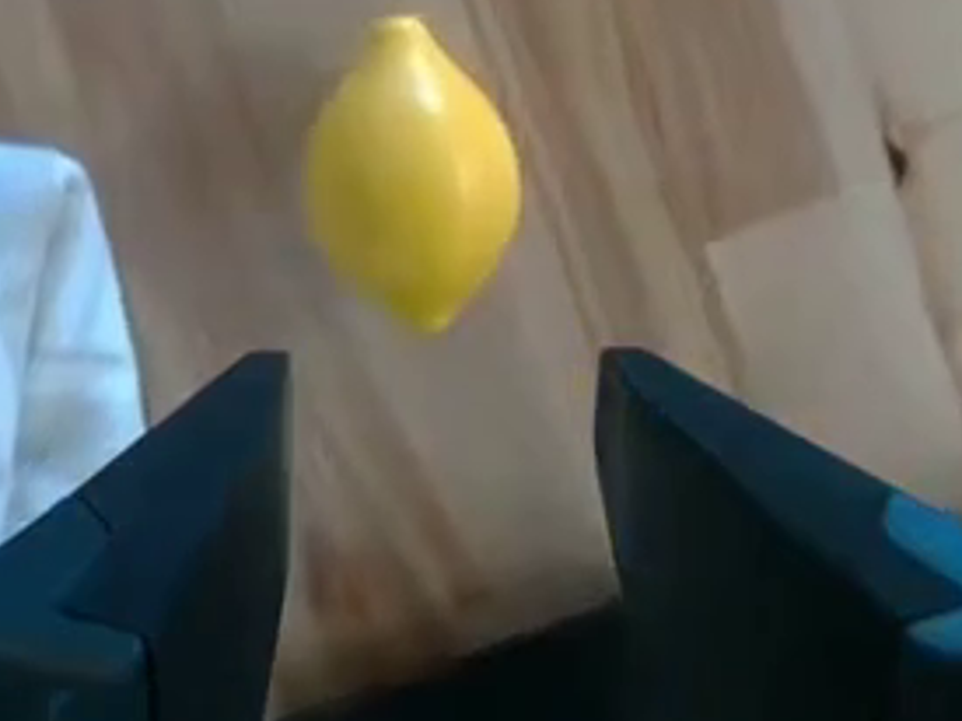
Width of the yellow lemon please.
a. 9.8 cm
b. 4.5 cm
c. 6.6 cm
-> b. 4.5 cm
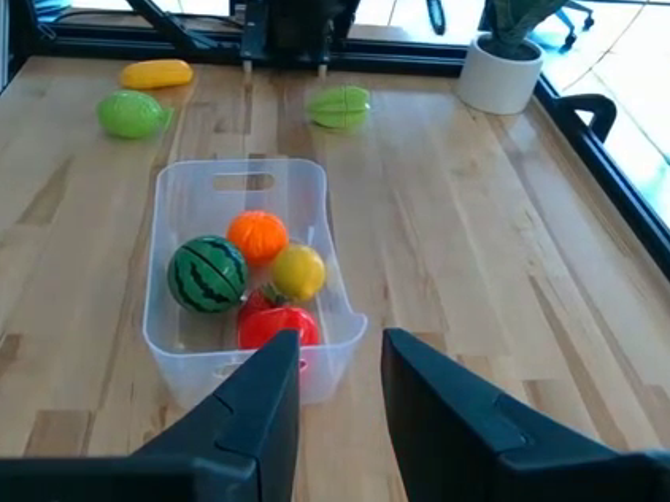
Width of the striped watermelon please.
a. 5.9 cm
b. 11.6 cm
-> a. 5.9 cm
